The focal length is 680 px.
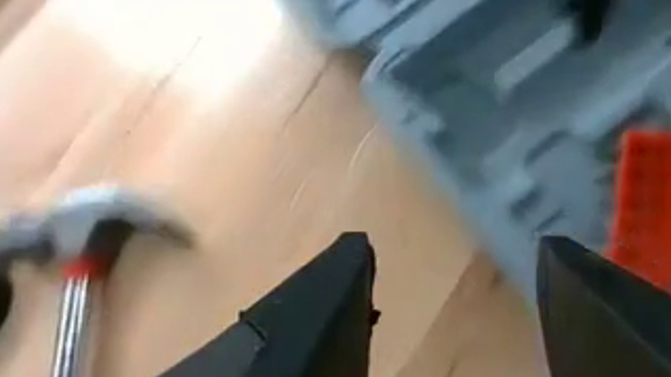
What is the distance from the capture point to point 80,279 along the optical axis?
23.8 cm

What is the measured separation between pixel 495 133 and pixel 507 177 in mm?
17

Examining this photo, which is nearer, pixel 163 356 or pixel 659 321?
pixel 659 321

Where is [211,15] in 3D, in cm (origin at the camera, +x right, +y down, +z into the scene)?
(-5.2, -7.4, 29.1)

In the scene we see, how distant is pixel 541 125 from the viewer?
0.202 metres

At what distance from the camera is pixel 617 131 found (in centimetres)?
18.8

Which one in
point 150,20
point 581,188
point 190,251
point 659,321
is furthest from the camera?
point 150,20

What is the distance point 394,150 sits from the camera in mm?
223

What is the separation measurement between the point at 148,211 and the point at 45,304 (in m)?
0.053

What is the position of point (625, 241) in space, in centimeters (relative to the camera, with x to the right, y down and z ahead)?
(7.4, 1.3, 16.8)

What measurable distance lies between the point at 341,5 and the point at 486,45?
0.216ft

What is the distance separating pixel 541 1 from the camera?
0.222 metres

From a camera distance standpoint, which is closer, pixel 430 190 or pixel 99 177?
pixel 430 190

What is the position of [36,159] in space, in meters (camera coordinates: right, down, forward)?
(-0.123, -0.013, 0.292)

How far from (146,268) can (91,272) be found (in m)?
0.018

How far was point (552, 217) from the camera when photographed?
0.186 meters

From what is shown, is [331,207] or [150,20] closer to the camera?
[331,207]

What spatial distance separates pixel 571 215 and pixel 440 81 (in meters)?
0.065

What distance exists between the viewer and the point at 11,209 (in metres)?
0.284

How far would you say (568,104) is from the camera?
0.660 ft

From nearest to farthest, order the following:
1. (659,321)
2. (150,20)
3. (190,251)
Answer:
(659,321) → (190,251) → (150,20)

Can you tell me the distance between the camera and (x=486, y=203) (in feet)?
0.635

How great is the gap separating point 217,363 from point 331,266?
2.8 cm
